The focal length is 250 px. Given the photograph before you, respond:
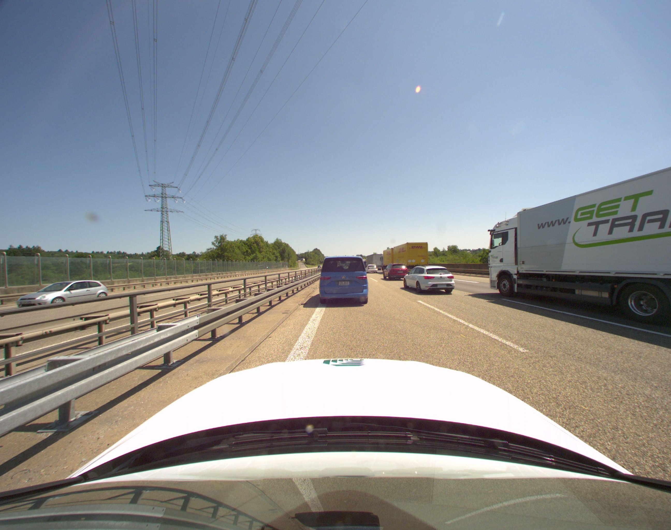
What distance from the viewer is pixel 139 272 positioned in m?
30.1

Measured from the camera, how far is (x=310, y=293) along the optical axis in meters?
12.9

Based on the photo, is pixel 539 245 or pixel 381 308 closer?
pixel 381 308

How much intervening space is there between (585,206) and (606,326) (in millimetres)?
3799

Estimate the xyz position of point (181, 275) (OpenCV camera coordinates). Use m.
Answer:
(-23.66, 1.78, 37.35)

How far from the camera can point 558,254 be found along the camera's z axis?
854cm

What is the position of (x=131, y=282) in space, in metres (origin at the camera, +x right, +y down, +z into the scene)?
(-23.58, 2.13, 28.42)

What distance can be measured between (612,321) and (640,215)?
2.69 metres

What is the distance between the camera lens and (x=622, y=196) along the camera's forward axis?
21.7ft

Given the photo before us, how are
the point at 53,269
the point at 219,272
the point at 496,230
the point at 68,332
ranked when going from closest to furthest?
the point at 68,332 < the point at 496,230 < the point at 53,269 < the point at 219,272

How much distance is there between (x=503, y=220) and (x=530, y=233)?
200 cm

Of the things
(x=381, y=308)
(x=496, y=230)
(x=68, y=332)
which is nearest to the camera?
(x=68, y=332)

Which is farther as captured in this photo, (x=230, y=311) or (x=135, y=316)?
(x=135, y=316)

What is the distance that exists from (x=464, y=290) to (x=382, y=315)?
28.2ft

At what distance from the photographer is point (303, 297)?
1125 cm

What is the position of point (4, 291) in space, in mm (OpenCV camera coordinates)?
(-23724, 1975, 17736)

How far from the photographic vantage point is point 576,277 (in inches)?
344

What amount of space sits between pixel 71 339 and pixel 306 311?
587 centimetres

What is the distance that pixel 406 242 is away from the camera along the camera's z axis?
29.9 metres

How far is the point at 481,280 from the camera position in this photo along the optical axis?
21.3 m

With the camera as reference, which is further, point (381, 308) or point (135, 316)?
point (381, 308)

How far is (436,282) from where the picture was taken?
1229 centimetres

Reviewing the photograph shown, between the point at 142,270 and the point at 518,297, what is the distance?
36822 millimetres
